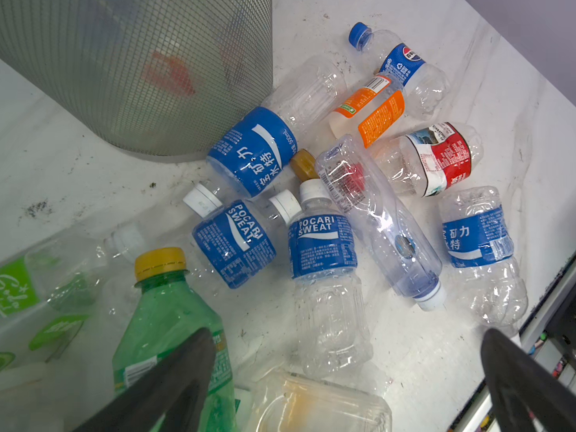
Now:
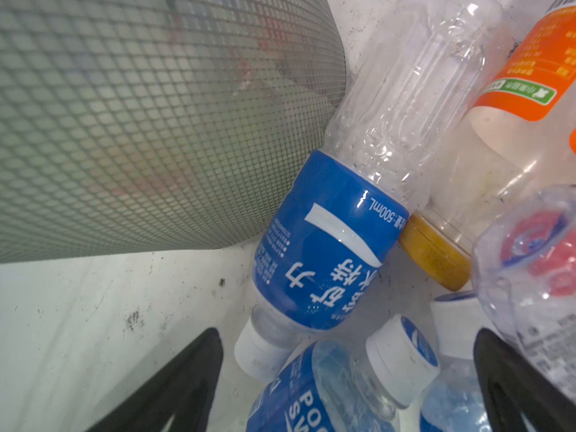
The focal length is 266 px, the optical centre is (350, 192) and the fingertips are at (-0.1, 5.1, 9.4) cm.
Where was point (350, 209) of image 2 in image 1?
[275, 132]
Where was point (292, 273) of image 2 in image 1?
[240, 151]
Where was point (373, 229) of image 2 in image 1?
[284, 145]
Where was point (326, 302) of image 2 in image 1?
[254, 170]
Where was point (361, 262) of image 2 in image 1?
[274, 157]
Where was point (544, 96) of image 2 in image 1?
[352, 111]
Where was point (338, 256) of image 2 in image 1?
[265, 150]
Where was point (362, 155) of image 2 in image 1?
[282, 115]
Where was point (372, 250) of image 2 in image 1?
[280, 156]
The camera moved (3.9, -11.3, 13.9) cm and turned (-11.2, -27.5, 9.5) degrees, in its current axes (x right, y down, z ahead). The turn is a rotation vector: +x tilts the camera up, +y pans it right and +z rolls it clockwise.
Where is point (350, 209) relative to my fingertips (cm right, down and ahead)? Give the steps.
In image 1: (275, 132)
Lens distortion: small
Corrected for the turn = (275, 132) rotated by (11.2, 27.5, -9.5) degrees = (391, 79)
Disparity in y = 79 - 209 = -130 px
Pixels from centre = 79 - 192 = -113 px
Depth = (focal length * move down - pixels from centre * move ahead) / disparity = (266 * (-11.3) - (-113) * 13.9) / (-130) = (-3005.8 - (-1570.7)) / (-130) = -1435.1 / (-130) = 11.0 cm
Right of the camera = (x - centre x) * depth / focal length = (350 - 350) * 11.0 / 266 = 0.0 cm
Down from the camera = (y - centre y) * depth / focal length = (209 - 192) * 11.0 / 266 = 0.7 cm
From the fingertips = (right, down, depth) - fingertips = (0.0, 0.7, 11.0) - (-0.1, 5.1, 9.4) = (0.1, -4.4, 1.6) cm
If I closed now, would that point be between the fingertips? no
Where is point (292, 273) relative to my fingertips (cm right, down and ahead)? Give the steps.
In image 1: (240, 151)
Lens distortion: small
Corrected for the turn = (240, 151) rotated by (11.2, 27.5, -9.5) degrees = (362, 108)
Disparity in y = 108 - 273 = -165 px
Pixels from centre = 108 - 192 = -84 px
Depth = (focal length * move down - pixels from centre * move ahead) / disparity = (266 * (-11.3) - (-84) * 13.9) / (-165) = (-3005.8 - (-1167.6)) / (-165) = -1838.2 / (-165) = 11.1 cm
Right of the camera ~ -2.4 cm
Down from the camera ~ 3.2 cm
From the fingertips = (right, down, depth) - fingertips = (-2.4, 3.2, 11.1) - (-0.1, 5.1, 9.4) = (-2.3, -1.9, 1.7) cm
If I closed now, would that point be between the fingertips? no
